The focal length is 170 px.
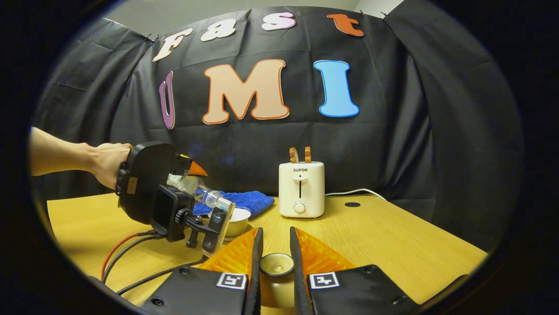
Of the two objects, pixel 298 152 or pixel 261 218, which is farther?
pixel 298 152

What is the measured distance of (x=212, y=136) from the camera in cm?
68.3

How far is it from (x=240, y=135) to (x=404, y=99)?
2.470 feet

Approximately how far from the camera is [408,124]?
20.37 inches

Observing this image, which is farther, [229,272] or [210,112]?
[210,112]

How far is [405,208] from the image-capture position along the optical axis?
1.676 ft

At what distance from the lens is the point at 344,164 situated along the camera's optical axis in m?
0.618

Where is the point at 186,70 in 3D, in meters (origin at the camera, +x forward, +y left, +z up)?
(0.674, 0.511, 0.547)

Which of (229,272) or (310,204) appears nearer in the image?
(229,272)

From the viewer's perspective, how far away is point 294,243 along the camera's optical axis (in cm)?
10.8

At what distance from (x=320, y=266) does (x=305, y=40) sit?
0.901 meters

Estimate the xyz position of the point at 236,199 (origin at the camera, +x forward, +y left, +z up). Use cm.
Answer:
(50.4, 13.9, -15.6)

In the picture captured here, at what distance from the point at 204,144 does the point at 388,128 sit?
815 millimetres

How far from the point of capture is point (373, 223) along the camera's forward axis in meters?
0.334

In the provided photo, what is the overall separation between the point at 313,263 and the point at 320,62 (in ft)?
2.555

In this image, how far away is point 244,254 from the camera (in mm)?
92

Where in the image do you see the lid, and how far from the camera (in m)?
(276, 265), 0.100 m

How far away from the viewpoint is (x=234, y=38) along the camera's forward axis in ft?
2.097
